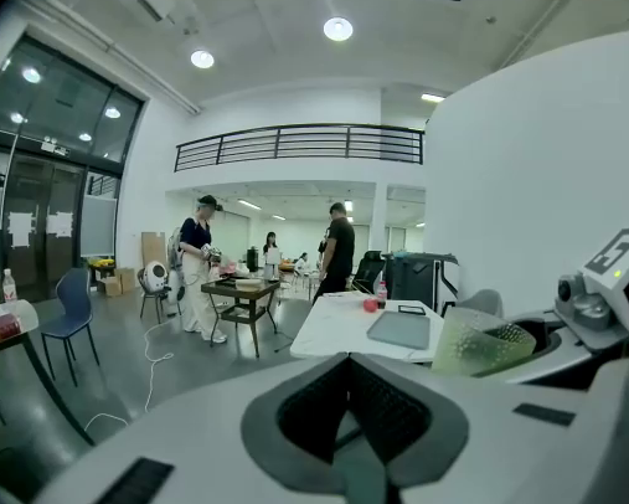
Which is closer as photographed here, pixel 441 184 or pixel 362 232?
pixel 441 184

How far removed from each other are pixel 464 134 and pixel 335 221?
2.00 metres

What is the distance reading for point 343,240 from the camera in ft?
6.63

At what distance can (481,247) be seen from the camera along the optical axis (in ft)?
4.60

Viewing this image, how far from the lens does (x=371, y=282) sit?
8.445 feet

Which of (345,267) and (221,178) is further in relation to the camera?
(221,178)

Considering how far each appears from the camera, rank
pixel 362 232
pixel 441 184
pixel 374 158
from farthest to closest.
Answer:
1. pixel 362 232
2. pixel 374 158
3. pixel 441 184

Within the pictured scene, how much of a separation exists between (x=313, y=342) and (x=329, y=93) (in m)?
5.07

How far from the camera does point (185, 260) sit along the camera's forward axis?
5.885 ft

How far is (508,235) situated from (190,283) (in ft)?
9.97

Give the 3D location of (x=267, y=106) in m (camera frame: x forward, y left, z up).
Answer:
(3.989, 1.254, 3.564)

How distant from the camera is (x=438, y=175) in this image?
8.029ft

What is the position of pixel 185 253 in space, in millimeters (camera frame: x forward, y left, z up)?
(1786, 1332, -8)

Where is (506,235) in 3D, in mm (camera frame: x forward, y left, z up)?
(1076, -1583, 165)

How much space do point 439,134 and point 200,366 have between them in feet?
14.13

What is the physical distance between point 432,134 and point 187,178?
557.5 cm

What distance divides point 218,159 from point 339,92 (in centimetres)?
324.5

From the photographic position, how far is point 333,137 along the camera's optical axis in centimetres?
361.1

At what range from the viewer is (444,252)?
2155 millimetres

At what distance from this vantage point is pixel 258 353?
1667mm

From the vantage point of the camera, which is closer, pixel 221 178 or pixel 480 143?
pixel 480 143

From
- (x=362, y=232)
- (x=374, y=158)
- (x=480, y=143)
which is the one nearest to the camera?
(x=480, y=143)

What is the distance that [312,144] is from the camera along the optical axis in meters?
3.71
